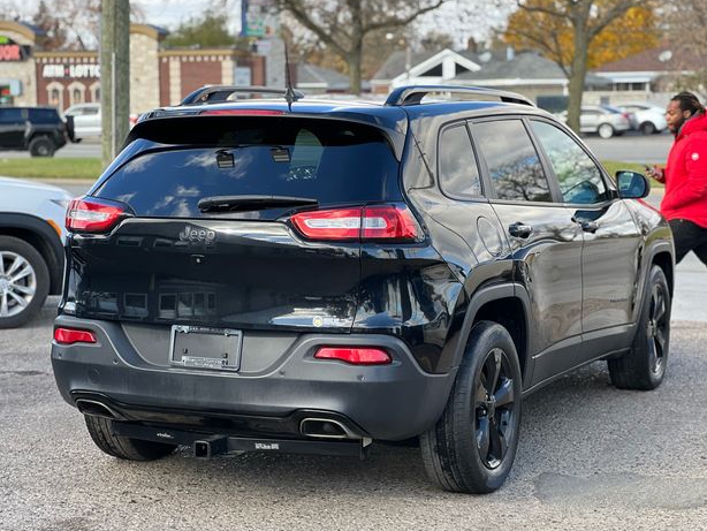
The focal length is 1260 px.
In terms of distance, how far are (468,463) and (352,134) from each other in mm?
1430

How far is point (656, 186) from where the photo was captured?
25.4 meters

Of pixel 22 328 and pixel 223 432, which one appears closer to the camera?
pixel 223 432

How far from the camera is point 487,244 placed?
17.7 ft

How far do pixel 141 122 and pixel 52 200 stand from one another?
489 centimetres

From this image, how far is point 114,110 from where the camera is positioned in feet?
53.5

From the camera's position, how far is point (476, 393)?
527cm

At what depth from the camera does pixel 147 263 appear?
5.04 m

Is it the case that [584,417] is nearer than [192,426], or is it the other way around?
[192,426]

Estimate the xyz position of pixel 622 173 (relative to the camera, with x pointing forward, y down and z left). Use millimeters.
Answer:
(7422, -542, -1581)

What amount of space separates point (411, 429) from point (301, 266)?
2.54ft

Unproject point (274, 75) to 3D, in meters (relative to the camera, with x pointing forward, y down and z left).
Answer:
(66.36, -9.99, 4.15)

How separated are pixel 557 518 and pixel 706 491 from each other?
835 mm

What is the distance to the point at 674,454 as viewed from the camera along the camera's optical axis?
6.12m

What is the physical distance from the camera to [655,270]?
7833 mm

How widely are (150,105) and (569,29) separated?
27359 millimetres

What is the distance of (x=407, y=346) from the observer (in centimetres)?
481

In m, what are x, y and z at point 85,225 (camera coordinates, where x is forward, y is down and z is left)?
(5.20, -0.17, 1.10)

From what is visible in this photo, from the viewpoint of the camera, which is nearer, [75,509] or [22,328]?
[75,509]

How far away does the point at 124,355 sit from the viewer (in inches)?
199

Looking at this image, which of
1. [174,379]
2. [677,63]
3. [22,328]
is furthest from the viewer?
[677,63]

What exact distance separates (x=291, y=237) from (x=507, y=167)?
153 cm

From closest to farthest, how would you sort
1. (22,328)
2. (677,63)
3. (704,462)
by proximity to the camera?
(704,462)
(22,328)
(677,63)
